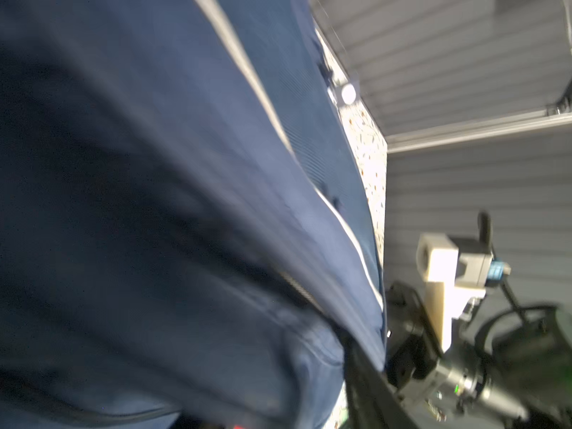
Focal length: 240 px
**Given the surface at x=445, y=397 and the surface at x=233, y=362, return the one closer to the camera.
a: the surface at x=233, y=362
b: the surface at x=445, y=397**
a

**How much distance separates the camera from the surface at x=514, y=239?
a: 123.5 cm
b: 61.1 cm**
b

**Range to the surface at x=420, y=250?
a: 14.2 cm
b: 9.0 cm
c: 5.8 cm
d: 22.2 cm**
d

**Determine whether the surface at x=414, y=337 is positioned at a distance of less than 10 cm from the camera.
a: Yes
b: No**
b

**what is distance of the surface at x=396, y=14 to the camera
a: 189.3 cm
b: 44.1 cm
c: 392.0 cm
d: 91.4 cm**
b

